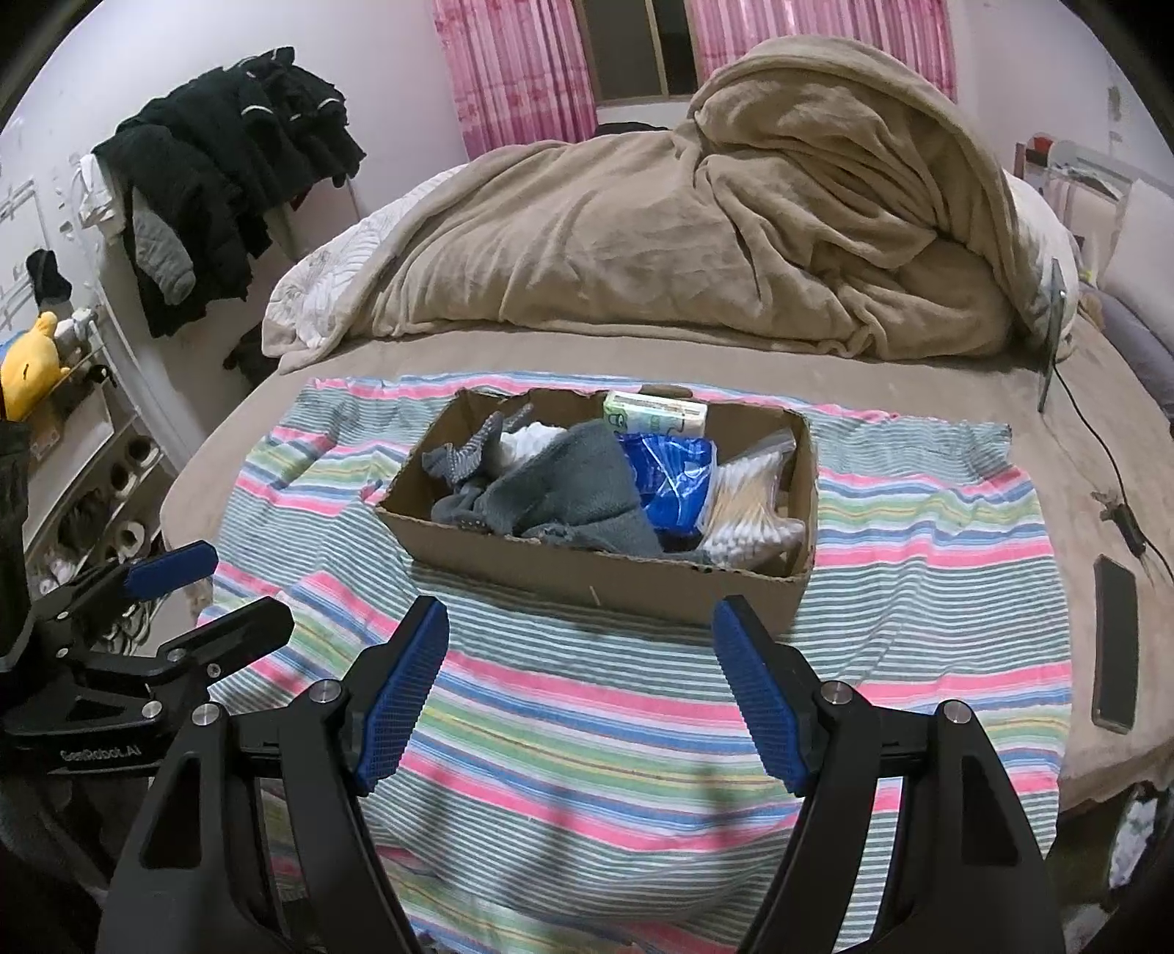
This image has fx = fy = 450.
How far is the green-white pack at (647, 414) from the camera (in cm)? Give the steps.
True span ≈ 6.4 cm
Opposite edges: (603, 411), (706, 420)
Apparent span = √((706 − 603)² + (420 − 411)²) = 103 px
Distance from the camera = focal length × true span ÷ apparent span = 450 × 6.4 ÷ 103 = 28.0 cm
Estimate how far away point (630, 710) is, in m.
0.234
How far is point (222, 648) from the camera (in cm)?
10.2
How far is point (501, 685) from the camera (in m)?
0.259
